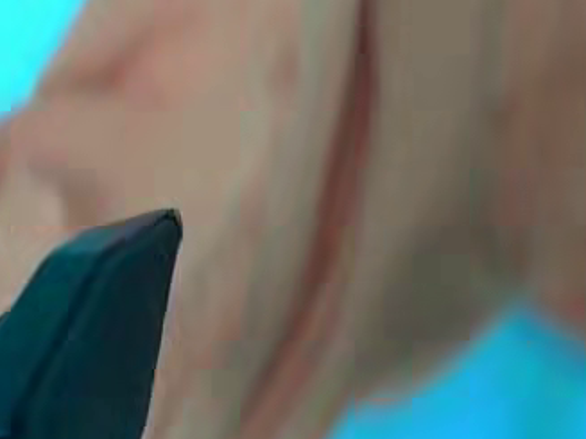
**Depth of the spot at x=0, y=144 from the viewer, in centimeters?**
19.7 centimeters

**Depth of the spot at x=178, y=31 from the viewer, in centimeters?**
18.4 centimeters

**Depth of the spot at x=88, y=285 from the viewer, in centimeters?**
7.7 centimeters

